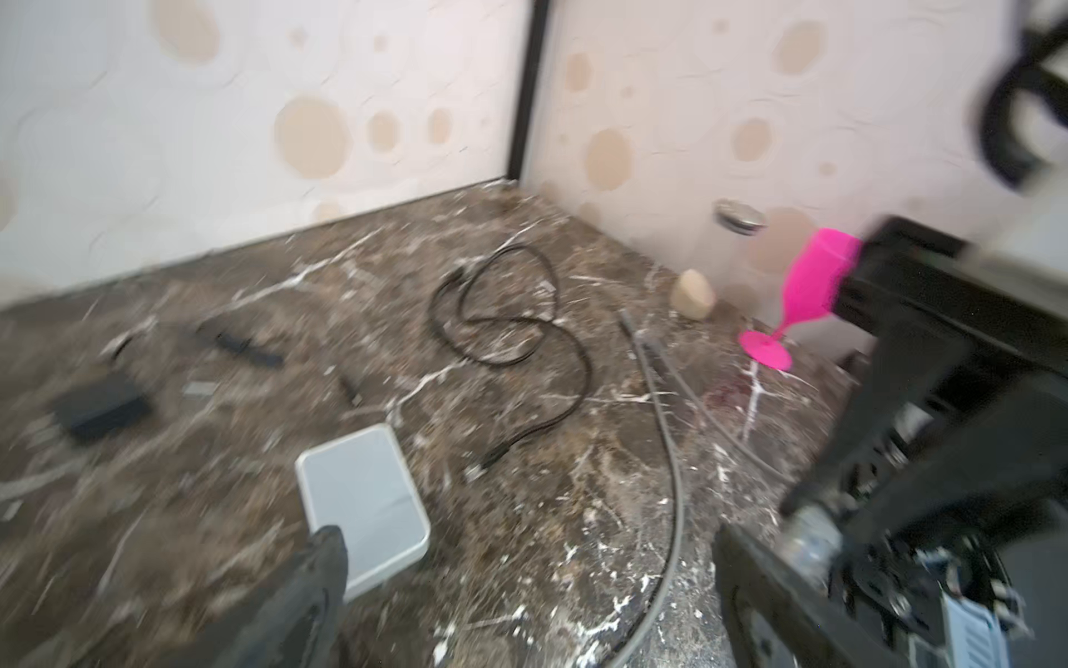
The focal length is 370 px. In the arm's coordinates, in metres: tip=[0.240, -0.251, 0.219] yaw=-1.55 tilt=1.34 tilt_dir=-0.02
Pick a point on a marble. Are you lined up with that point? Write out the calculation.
Marble: pixel (150, 520)
Spot straight below the gripper: below the image
Gap right in the image: about -0.226 m
Gap up in the image: about 0.084 m
Image right, in the arm's axes = (cos(yaw), sin(yaw)) = (cos(-1.55), sin(-1.55)) = (0.021, -1.000)
Image up, in the arm's axes = (-sin(yaw), cos(yaw)) = (1.000, 0.021)
Move = gap right * image right + gap up * image up = -0.226 * (0.021, -1.000) + 0.084 * (1.000, 0.021) = (0.079, 0.228) m
Target = tip + move = (0.240, -0.251) + (0.079, 0.228) = (0.319, -0.023) m
Distance to move = sqrt(0.079^2 + 0.228^2) = 0.241 m
Lined up (within 0.02 m)? 0.241 >= 0.02, so no
